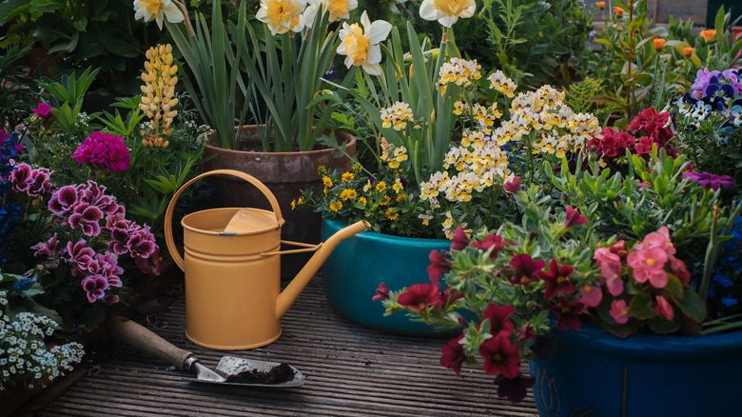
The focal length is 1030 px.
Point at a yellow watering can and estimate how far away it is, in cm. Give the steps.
Pixel: (239, 270)
Endpoints: (222, 348), (258, 181)
Size in the image = √((258 − 222)² + (348 − 181)²) = 171 px
Real size ≈ 27.1 cm
Distance from the camera = focal length × real size / size in the image = 1030 × 27.1 / 171 = 163.2 cm
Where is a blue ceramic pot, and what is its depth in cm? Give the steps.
Pixel: (373, 271)
Endpoints: (324, 263), (429, 281)
Size in the image = √((429 − 324)² + (281 − 263)²) = 107 px
Real size ≈ 17.1 cm
Distance from the camera = focal length × real size / size in the image = 1030 × 17.1 / 107 = 164.6 cm
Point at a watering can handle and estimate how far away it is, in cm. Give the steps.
Pixel: (205, 174)
Endpoints: (165, 230), (262, 183)
Size in the image = √((262 − 165)² + (230 − 183)²) = 108 px
Real size ≈ 17.7 cm
Distance from the camera = focal length × real size / size in the image = 1030 × 17.7 / 108 = 168.8 cm
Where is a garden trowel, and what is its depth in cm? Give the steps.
Pixel: (193, 366)
Endpoints: (106, 327), (300, 385)
Size in the image = √((300 − 106)² + (385 − 327)²) = 202 px
Real size ≈ 30.0 cm
Distance from the camera = focal length × real size / size in the image = 1030 × 30.0 / 202 = 153.0 cm
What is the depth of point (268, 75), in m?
1.898
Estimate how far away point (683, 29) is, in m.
2.456
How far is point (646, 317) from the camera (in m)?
1.194
